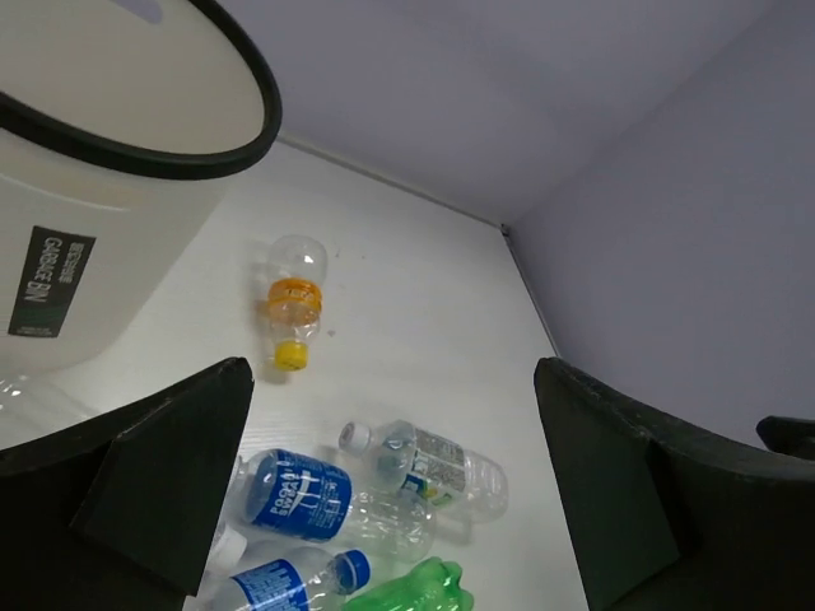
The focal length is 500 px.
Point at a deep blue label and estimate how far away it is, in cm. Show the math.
Location: (310, 499)
Edge pixels: (273, 488), (347, 511)
Size in the image = sqrt((347 - 273)**2 + (511 - 488)**2) = 77 px
True size ~ 6.4 cm
Depth = focal length * true size / size in the image = 500 * 6.4 / 77 = 41.6 cm
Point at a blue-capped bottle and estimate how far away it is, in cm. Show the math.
Location: (284, 493)
Edge pixels: (324, 541), (343, 470)
Size in the image = sqrt((343 - 324)**2 + (541 - 470)**2) = 73 px
True size ~ 5.7 cm
Depth = focal length * true size / size in the image = 500 * 5.7 / 73 = 39.0 cm
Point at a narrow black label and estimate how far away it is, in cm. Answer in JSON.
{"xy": [57, 255], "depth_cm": 26.6}
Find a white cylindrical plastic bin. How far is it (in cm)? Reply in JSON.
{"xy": [117, 127], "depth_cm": 32.6}
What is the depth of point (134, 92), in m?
0.335
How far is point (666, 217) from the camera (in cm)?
86.3
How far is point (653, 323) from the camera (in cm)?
85.5
